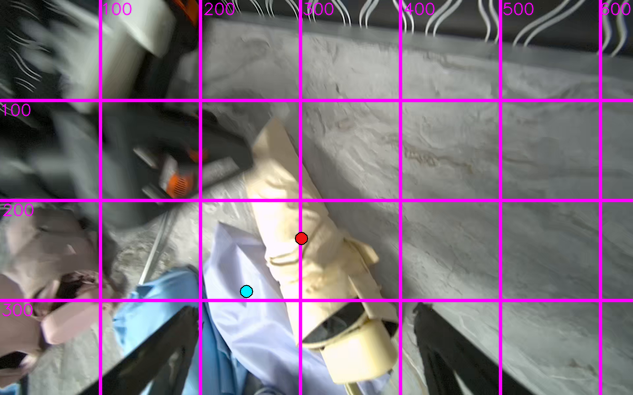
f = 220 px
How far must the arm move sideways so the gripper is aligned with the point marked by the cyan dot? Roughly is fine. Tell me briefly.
Probably 5cm to the left.

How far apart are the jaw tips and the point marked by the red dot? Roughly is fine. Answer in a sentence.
Distance is 6cm.

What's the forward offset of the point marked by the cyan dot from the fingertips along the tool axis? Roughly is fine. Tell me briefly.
Around 6cm forward.

